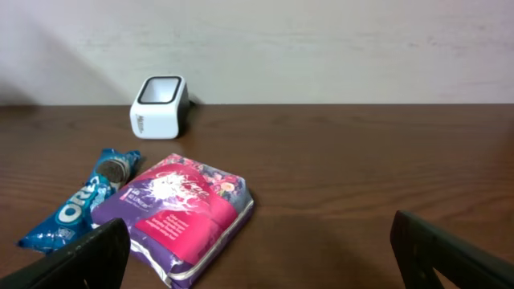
Question: The purple package, left or right of the fingertips, and how much? Measure in millimeters. No need to be exact. Tell me briefly.
Answer: Close to 71 millimetres left.

Question: Determine if the barcoded blue packet at x=67, y=225 is positioned left of the end effector. True or false?
Answer: True.

Question: remaining end effector advance to the barcoded blue packet at x=67, y=225? Measure in millimeters. No need to be exact. Tell me briefly.
Answer: About 141 millimetres, forward only.

Question: How far off is the purple package from whoever took this picture? Measure in millimeters. No need to be exact. Answer in a sentence.
Answer: The camera is 255 millimetres from the purple package.

